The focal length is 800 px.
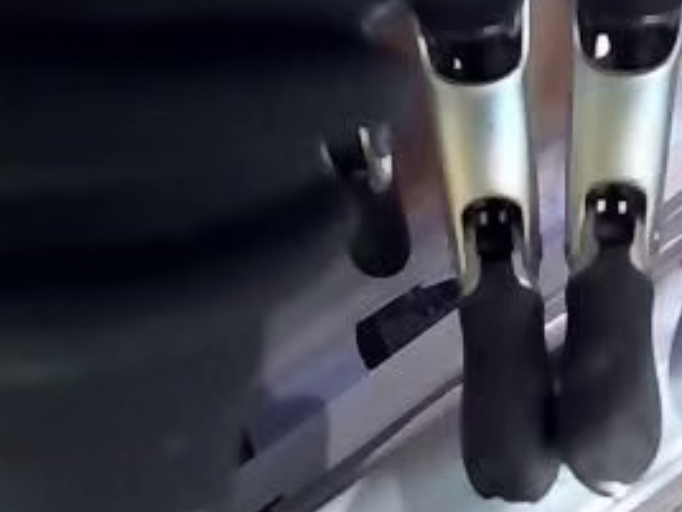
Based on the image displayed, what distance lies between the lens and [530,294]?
0.111 meters

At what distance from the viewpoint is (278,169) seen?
53 mm

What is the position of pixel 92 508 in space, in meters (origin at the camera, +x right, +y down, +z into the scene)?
(-0.016, 0.017, 0.055)

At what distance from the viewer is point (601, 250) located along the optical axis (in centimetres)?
11.2

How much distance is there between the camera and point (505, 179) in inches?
4.26

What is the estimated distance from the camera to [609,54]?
101 mm

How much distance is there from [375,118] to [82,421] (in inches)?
1.09

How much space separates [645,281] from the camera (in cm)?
11.0

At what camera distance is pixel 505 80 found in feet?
0.336

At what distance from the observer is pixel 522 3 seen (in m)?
0.093

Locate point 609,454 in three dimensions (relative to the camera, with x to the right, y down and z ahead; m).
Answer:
(0.042, 0.031, 0.119)

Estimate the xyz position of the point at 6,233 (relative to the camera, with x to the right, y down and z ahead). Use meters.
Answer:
(-0.018, -0.001, 0.049)

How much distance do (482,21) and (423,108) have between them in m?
0.040

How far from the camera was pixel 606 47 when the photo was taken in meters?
0.100

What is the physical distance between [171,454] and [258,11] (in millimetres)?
29

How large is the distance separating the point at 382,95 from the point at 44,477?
33 mm
